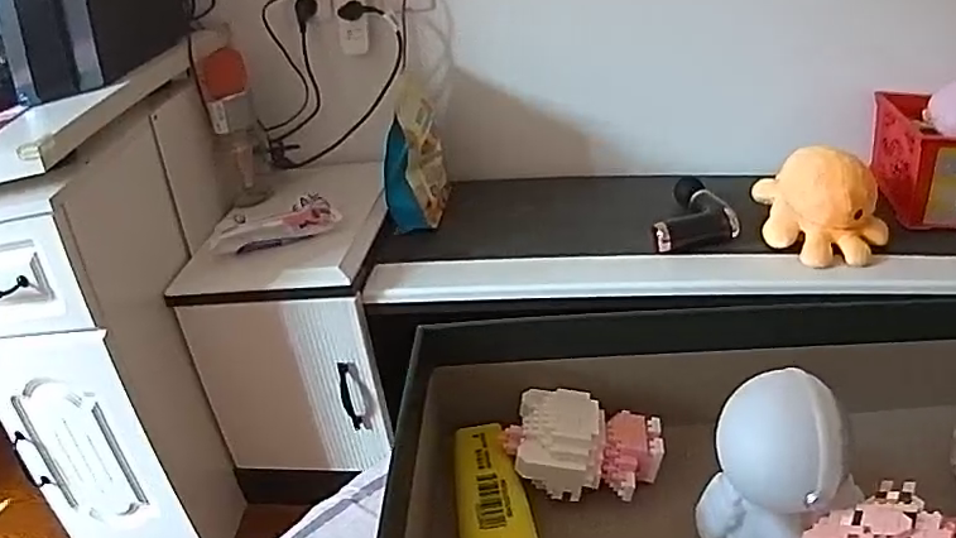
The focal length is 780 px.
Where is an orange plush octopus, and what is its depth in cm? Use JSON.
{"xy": [825, 192], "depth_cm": 100.8}
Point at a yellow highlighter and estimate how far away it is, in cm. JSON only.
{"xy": [495, 529], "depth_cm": 25.3}
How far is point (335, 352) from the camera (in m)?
1.040
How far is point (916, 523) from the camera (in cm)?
21.0
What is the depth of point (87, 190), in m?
0.785
